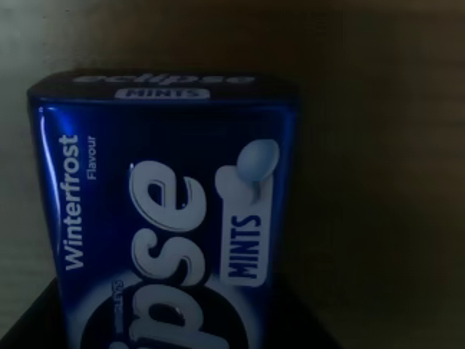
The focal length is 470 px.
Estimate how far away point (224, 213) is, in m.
0.067
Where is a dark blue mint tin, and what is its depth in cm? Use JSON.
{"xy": [162, 145], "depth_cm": 6.6}
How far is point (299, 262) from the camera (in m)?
0.097
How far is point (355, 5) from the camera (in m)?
0.082
